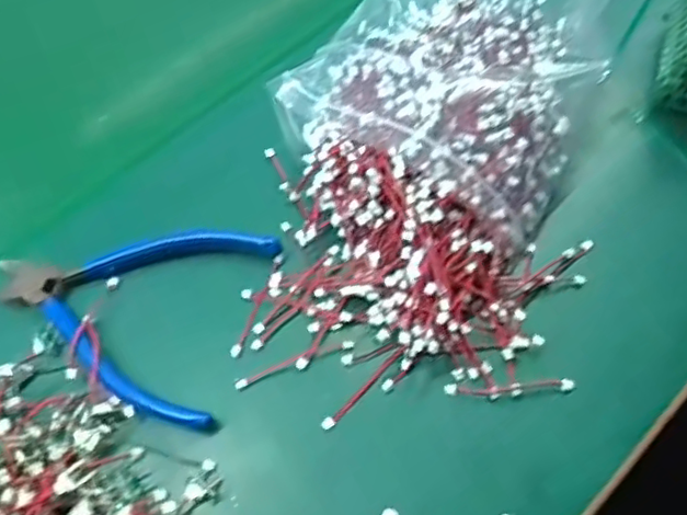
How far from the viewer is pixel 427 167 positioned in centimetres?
31.4

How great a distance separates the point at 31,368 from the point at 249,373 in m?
0.105

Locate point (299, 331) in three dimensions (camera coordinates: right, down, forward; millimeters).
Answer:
(-21, 36, 317)

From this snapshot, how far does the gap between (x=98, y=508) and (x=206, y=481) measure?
44mm

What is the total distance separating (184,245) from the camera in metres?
0.347

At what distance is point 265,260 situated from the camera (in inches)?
13.46

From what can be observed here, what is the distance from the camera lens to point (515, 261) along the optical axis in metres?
0.320

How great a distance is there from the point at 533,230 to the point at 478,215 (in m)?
0.039

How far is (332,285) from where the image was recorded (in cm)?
32.7

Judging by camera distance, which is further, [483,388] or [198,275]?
[198,275]

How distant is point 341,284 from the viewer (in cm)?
32.5

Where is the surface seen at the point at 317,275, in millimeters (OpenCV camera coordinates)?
(-13, 9, 328)

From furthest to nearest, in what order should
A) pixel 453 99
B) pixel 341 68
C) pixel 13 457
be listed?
pixel 341 68
pixel 453 99
pixel 13 457

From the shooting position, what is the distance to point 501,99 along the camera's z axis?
315 mm

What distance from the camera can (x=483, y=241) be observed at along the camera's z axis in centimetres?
30.4

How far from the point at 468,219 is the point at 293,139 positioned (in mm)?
110

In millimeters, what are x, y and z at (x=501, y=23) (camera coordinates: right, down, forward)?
(85, -126, 346)

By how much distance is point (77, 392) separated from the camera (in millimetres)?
312

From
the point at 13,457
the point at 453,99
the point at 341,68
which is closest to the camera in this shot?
the point at 13,457

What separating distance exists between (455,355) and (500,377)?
0.023 metres

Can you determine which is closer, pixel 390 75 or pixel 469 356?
pixel 469 356

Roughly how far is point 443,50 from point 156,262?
188 mm

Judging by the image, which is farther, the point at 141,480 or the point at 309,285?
the point at 309,285
